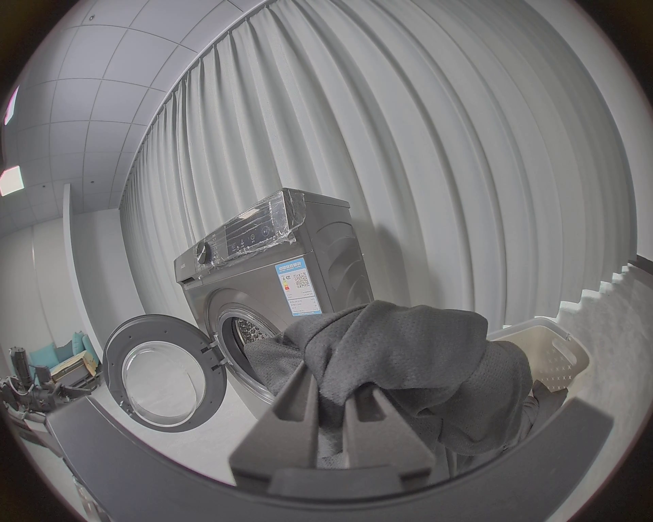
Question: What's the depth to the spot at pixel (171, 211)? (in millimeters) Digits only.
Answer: 1299

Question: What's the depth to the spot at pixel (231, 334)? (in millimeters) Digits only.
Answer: 555

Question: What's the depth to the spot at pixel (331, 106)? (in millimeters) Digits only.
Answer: 739

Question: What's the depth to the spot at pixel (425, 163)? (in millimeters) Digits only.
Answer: 633

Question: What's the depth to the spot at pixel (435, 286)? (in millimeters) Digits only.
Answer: 787

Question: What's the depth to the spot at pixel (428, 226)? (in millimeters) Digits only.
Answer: 730

